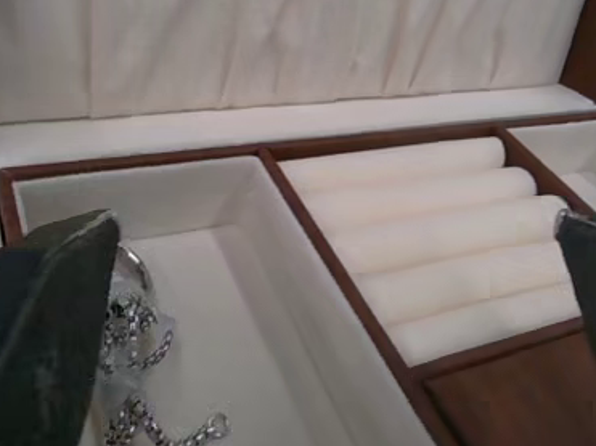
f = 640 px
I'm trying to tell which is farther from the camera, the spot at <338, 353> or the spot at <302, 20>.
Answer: The spot at <302, 20>
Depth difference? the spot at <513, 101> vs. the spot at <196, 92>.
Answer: 5.4 centimetres
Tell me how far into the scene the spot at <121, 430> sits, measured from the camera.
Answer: 12.5 centimetres
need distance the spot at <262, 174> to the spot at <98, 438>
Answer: 7.0 centimetres
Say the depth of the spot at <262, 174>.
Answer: 15.8 centimetres
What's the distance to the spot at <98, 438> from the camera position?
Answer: 12.3 centimetres
